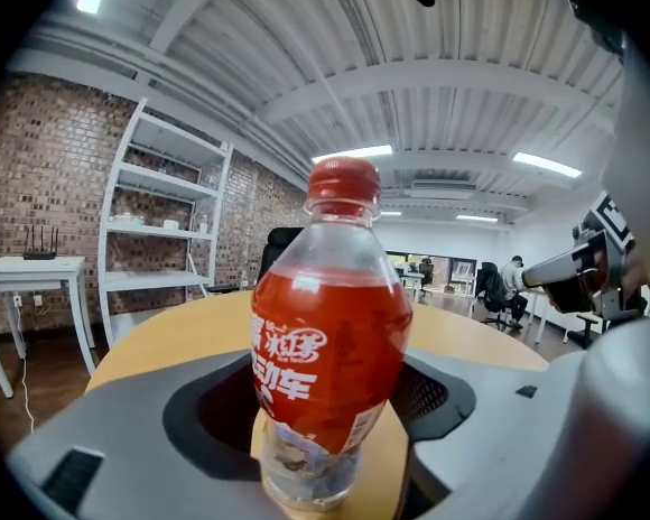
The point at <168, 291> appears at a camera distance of 1.5m.
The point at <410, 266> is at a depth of 2.7m.
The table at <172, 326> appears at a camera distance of 0.3m.
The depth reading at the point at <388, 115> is 1.8m.
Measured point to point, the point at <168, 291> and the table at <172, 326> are 1.9m apart.
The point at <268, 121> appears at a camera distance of 1.8m.
